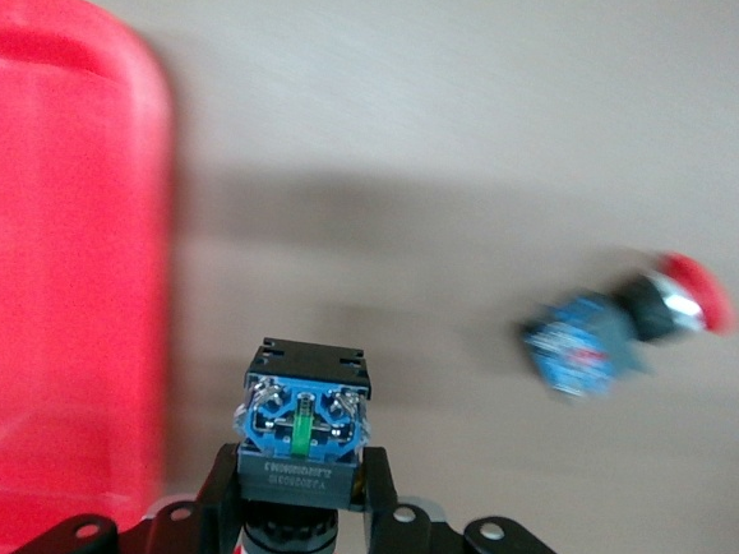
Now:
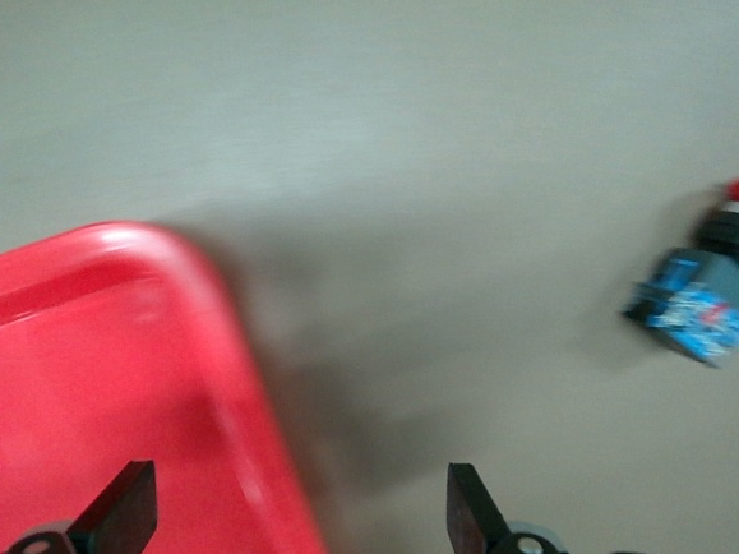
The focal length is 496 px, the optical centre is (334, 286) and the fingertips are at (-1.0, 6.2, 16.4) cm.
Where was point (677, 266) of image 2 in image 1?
[581, 305]
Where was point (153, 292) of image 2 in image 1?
[114, 102]
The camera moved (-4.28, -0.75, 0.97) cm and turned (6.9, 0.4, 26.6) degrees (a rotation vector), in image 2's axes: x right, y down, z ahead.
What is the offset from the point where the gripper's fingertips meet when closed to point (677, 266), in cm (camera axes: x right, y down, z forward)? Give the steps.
In image 1: (581, 305)
Lens distortion: small
Without the rotation = (581, 305) rotated by (-6.9, -0.4, -26.6) degrees = (572, 251)
Parallax in x = 572 - 677 = -105 px
Pixels from centre = 572 - 334 = 238 px
Depth = (focal length · move right - pixels from centre · move ahead) / parallax = (496 · (-4.28) - 238 · 0.97) / (-105) = (-2122.88 - 230.86) / (-105) = -2353.74 / (-105) = 22.4 cm
Right of the camera ≈ 15.7 cm
Down from the camera ≈ -0.9 cm
From the fingertips = (right, down, depth) - fingertips = (15.7, -0.9, 22.4) - (-1.0, 6.2, 16.4) = (16.7, -7.1, 6.0) cm
Would closing now pinch that exact spot? no
